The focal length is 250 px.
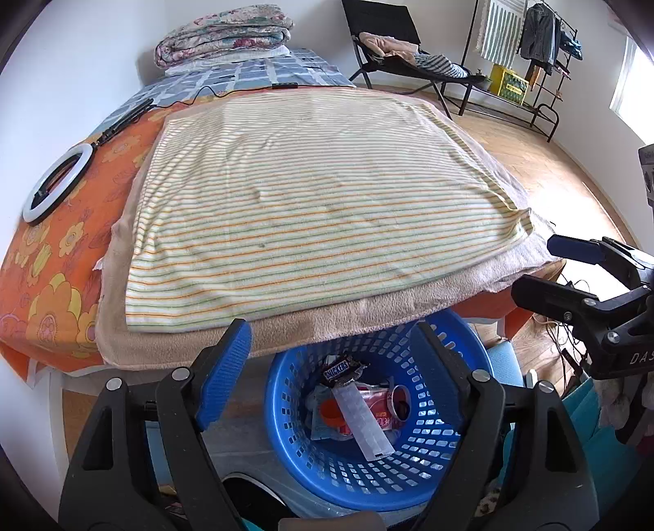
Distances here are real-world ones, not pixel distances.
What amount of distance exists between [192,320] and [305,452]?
8.00 inches

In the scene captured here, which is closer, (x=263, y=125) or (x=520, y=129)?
(x=263, y=125)

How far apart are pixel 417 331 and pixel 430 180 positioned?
0.273m

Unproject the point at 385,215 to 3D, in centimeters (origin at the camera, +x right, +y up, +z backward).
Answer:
(6.3, 4.6, -26.6)

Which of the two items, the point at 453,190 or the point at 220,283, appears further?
the point at 453,190

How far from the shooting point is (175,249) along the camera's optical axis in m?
0.215

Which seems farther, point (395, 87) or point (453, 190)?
point (395, 87)

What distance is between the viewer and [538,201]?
36.43 inches

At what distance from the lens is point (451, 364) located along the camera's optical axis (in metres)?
0.076

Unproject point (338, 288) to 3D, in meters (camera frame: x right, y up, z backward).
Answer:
(0.009, -0.025, -0.210)

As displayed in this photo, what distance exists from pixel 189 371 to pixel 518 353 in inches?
27.85

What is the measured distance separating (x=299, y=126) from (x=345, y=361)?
1.289 feet

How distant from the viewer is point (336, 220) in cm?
25.5

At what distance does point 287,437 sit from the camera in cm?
20.3

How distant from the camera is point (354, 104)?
44.7 cm

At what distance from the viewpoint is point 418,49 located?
1126 mm

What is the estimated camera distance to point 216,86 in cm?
63.5
